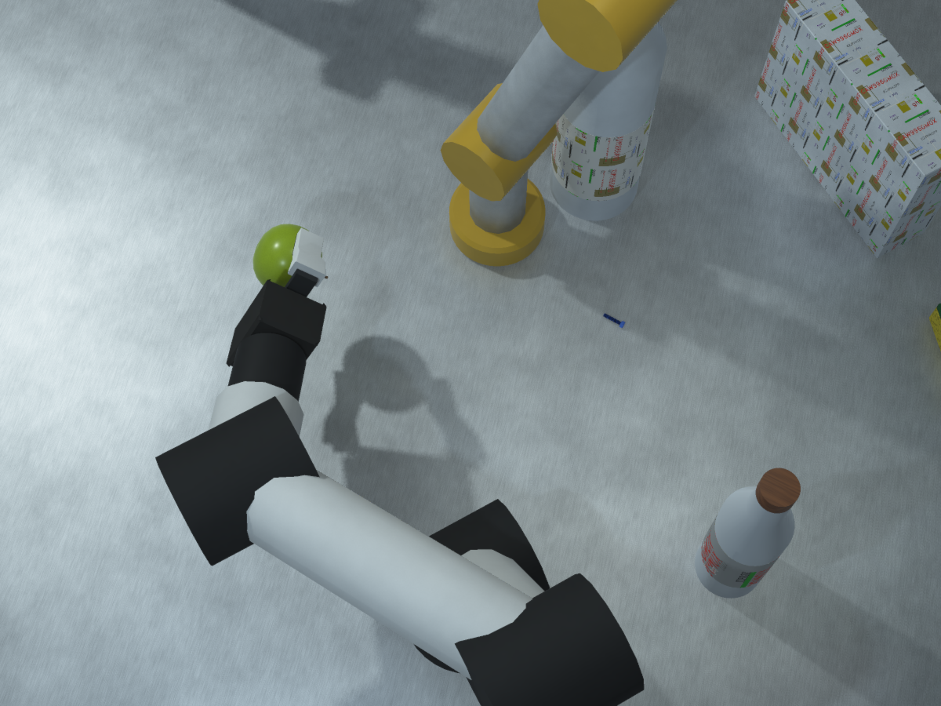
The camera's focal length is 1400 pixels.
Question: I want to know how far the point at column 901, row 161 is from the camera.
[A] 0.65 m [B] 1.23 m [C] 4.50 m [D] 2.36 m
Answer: [B] 1.23 m

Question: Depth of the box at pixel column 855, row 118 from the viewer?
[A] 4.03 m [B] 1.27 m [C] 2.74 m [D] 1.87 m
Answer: [B] 1.27 m

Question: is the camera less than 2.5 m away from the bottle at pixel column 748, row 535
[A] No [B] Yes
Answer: [B] Yes

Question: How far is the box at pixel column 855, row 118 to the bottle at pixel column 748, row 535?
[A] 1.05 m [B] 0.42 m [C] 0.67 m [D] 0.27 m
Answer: [B] 0.42 m

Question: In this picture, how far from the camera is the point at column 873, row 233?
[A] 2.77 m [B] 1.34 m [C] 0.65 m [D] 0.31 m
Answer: [B] 1.34 m

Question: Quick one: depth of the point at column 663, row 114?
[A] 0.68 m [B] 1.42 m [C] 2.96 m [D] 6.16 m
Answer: [B] 1.42 m

